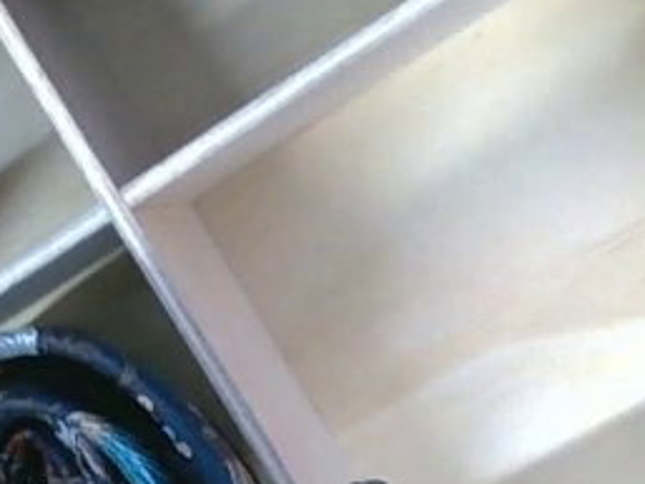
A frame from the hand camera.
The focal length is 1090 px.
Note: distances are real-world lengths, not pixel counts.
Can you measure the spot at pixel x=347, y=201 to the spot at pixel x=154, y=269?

56 mm.

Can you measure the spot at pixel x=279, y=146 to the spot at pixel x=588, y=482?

95 mm.

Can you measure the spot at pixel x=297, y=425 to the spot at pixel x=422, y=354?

34 mm.

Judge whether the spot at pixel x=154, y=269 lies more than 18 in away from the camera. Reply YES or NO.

NO.

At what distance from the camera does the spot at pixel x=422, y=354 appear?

231 mm.

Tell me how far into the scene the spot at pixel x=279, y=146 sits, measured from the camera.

232 mm.

